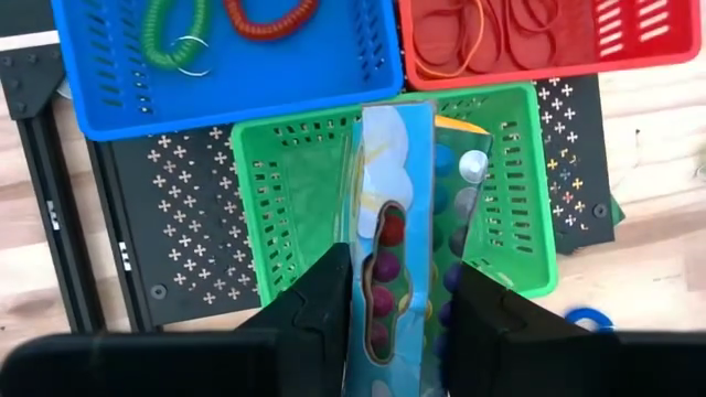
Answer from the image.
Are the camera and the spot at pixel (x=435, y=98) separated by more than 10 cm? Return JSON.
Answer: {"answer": true}
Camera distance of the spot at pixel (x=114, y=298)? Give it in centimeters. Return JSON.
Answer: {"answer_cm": 35.3}
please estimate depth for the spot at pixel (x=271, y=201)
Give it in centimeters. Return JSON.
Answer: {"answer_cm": 20.0}
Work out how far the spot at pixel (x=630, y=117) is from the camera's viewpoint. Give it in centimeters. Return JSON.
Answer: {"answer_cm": 38.5}
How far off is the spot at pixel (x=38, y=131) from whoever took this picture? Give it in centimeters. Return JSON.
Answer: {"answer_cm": 32.6}
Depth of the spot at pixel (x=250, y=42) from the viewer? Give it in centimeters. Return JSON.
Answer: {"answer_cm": 21.9}
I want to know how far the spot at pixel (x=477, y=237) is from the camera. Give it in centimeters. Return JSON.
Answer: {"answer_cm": 23.3}
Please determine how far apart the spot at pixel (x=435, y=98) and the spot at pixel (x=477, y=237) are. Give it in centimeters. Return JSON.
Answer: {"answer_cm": 10.2}
